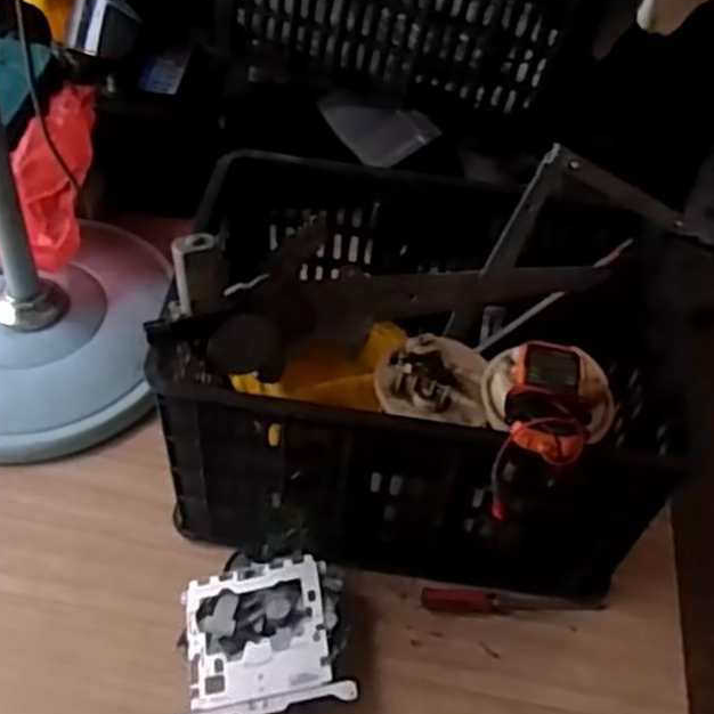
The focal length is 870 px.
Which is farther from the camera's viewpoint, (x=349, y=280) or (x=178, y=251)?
(x=349, y=280)

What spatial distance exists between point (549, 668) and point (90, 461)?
0.56 m

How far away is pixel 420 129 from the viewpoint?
1.10m

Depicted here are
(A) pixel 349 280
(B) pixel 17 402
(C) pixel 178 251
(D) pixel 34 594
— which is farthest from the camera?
(B) pixel 17 402

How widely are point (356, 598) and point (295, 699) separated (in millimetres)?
154

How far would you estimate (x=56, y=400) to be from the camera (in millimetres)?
1055

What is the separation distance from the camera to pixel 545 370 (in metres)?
0.78

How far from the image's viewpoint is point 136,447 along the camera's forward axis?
1052 millimetres

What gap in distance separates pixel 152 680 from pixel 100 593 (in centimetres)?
11.4

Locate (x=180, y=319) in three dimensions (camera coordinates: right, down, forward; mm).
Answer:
(-157, -33, 770)

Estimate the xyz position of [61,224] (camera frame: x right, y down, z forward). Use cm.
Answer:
(-38.2, -17.2, 111.1)

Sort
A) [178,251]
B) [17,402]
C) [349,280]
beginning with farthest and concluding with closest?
[17,402] > [349,280] > [178,251]

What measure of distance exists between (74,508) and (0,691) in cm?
20.4

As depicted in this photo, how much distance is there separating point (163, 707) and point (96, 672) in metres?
0.08

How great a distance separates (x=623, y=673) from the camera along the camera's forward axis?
0.93m

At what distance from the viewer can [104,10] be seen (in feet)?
3.86

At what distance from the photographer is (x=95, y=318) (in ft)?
3.81

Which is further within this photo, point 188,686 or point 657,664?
point 657,664

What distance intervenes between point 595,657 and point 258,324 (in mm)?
506

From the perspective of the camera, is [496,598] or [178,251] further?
[496,598]

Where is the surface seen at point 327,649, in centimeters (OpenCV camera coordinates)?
(-2.8, 28.0, 84.7)

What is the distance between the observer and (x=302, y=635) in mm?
866

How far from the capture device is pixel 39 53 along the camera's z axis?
1239mm
